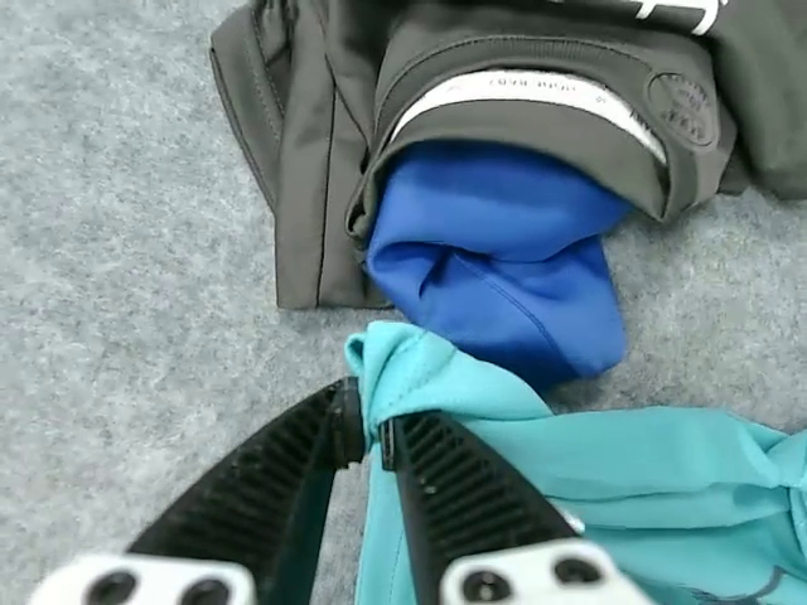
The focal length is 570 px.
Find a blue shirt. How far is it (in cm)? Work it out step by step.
Location: (505, 252)
Endpoints: (385, 186), (619, 315)
Size in the image = sqrt((619 - 385)^2 + (315 - 186)^2) = 267 px
True size: about 9.5 cm
Distance from the camera = focal length * true size / size in the image = 570 * 9.5 / 267 = 20.3 cm
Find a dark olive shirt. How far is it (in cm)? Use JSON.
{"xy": [505, 74], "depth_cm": 18.0}
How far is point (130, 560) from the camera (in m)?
0.07
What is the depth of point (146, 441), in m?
0.20
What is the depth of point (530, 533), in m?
0.09
